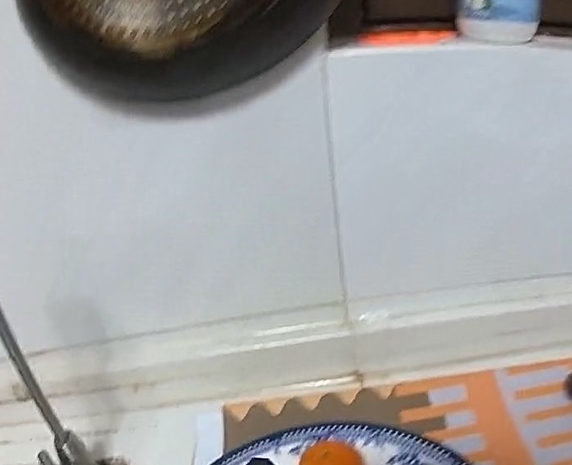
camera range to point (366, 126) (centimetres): 32.6
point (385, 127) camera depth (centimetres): 32.6
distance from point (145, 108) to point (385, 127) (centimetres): 15.9
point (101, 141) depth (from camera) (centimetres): 33.1
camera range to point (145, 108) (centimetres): 32.3
